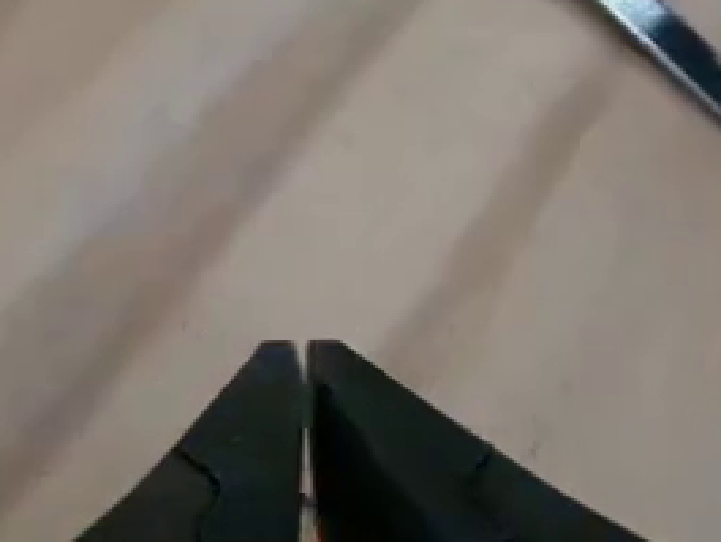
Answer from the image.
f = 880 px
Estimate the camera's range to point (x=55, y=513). approximately 0.151m
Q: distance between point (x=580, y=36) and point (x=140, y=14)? approximately 0.108m
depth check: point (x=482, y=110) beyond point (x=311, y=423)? yes
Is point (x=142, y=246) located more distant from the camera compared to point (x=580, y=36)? no
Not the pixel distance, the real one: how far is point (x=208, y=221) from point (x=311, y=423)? approximately 0.093m
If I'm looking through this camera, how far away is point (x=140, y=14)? approximately 0.189m
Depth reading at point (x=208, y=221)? approximately 0.177m
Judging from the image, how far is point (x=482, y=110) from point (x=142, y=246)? approximately 0.086m
